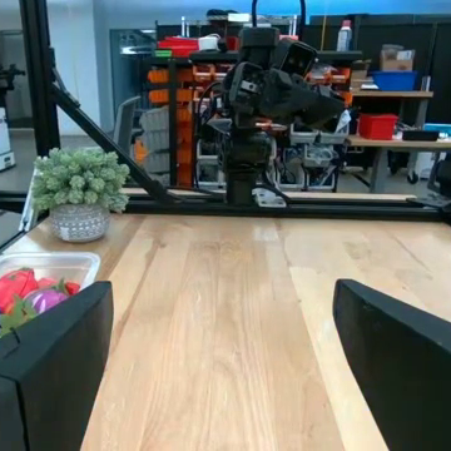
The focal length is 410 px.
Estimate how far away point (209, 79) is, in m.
2.303
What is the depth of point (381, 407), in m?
0.085
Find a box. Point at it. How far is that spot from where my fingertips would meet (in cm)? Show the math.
Where the fingertips would meet: pixel (223, 296), depth ≈ 10.9 cm
Box: pixel (397, 58), depth ≈ 441.1 cm
Forward = object depth - fingertip depth = 441.1 - 10.9 = 430.2 cm
Right of the fingertips ≈ 233.1 cm
Down from the fingertips ≈ -187.7 cm
Distance = sqrt(forward^2 + right^2 + down^2) = sqrt(430.2^2 + 233.1^2 + (-187.7)^2) = 524.1 cm
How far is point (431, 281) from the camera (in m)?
0.508
